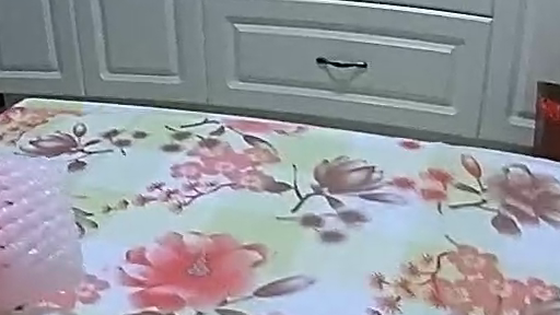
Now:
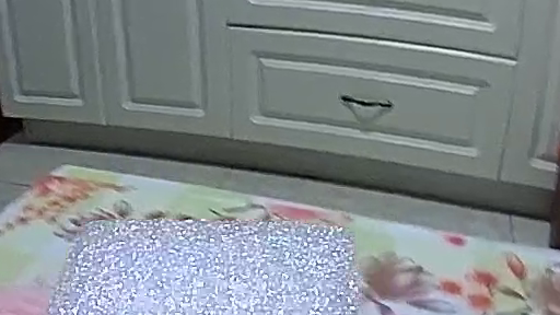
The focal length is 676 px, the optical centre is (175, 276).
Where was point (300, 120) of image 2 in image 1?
[276, 84]
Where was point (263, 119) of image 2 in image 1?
[240, 85]
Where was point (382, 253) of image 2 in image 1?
[334, 157]
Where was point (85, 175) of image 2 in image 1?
[47, 105]
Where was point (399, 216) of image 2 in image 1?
hidden
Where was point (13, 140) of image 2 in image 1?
out of view
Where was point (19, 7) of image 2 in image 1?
out of view
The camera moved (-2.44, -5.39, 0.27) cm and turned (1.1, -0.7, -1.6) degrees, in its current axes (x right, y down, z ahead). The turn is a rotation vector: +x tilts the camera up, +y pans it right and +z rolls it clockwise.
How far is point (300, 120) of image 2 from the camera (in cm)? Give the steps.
In image 1: (276, 84)
Lens distortion: too large to triangulate
Depth by eye ≈ 169.2 cm
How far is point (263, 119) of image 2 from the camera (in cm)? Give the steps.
In image 1: (240, 85)
Lens distortion: too large to triangulate
Depth by eye ≈ 173.2 cm
